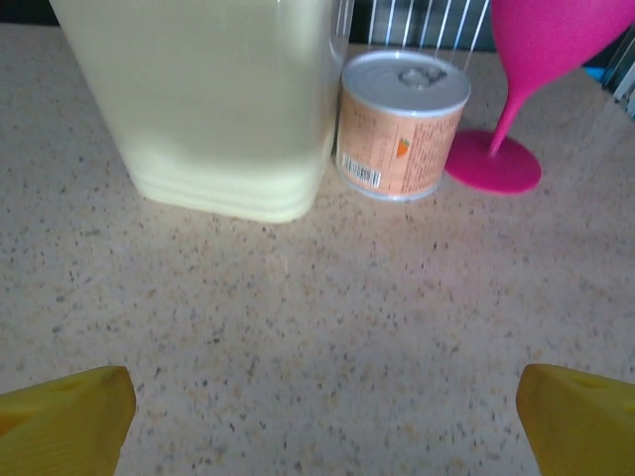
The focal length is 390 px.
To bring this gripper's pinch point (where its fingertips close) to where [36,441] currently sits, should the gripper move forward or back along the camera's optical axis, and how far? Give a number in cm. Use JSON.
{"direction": "back", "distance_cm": 2.8}

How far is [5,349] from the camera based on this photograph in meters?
0.17

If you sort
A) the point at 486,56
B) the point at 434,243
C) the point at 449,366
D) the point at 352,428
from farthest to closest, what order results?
the point at 486,56 → the point at 434,243 → the point at 449,366 → the point at 352,428

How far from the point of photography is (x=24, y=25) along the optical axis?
15.91 inches

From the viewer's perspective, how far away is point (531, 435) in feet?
0.29

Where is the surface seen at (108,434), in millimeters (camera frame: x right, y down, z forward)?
(-47, 43, 85)

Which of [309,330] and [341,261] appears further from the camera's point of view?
[341,261]

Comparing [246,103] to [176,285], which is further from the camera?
[176,285]

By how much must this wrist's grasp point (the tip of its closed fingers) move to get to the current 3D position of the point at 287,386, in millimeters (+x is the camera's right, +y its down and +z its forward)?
(-15, 28, 75)

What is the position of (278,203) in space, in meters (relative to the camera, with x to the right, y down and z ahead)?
(-0.023, -0.022, 0.221)

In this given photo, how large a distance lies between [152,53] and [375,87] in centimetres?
12.1

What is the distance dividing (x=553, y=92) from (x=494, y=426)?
0.33 meters

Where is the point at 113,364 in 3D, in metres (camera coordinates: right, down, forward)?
(-0.091, 0.054, 0.170)

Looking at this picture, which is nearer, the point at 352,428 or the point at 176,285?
the point at 352,428

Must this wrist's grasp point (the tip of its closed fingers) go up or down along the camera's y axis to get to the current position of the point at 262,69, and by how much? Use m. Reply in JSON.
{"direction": "up", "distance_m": 0.107}

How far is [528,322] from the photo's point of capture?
0.20 metres

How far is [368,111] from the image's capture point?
0.716 feet

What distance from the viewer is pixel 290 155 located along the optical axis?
19.8 centimetres

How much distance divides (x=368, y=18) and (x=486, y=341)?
350mm

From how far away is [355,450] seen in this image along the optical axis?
0.15 m

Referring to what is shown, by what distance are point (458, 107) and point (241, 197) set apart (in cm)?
13.2

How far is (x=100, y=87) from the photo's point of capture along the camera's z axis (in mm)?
186

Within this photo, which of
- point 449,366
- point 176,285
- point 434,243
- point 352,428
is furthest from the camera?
point 434,243

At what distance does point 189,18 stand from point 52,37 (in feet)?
1.14

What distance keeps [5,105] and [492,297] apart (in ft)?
1.24

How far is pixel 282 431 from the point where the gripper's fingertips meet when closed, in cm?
7.7

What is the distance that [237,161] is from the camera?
0.656 ft
